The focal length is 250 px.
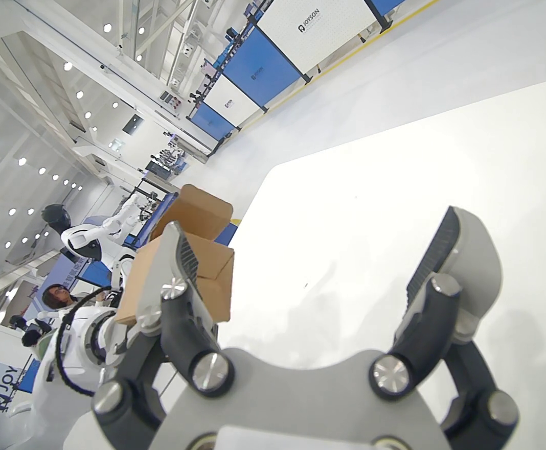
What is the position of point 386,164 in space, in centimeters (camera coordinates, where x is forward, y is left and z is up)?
(48.1, -24.0, 12.4)

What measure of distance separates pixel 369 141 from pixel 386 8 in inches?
126.20

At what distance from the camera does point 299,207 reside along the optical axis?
0.658m

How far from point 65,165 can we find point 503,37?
8375 mm

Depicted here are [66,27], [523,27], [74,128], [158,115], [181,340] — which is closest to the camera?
[181,340]

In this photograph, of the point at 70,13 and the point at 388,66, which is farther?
the point at 70,13

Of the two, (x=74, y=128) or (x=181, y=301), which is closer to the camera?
(x=181, y=301)

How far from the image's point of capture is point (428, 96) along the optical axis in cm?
148.9

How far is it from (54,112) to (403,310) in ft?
25.555

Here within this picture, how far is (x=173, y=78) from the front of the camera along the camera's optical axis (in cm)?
597.4

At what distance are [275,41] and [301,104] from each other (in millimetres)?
1027

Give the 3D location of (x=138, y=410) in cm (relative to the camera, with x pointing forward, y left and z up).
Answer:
(6.7, 3.5, -4.9)

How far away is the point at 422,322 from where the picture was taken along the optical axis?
0.063 meters

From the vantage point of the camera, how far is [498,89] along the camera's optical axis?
109.9 cm

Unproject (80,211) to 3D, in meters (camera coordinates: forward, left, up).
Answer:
(6.395, 4.791, 0.326)

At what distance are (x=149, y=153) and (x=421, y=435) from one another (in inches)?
285.09

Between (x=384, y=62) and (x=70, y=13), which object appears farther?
(x=70, y=13)

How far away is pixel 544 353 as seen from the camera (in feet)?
0.638

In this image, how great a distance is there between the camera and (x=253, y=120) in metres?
5.285

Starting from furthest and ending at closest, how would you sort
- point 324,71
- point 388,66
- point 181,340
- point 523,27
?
point 324,71, point 388,66, point 523,27, point 181,340

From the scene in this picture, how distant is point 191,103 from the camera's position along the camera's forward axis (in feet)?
19.238

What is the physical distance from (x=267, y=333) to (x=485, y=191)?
448 millimetres

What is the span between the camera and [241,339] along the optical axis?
0.566 m
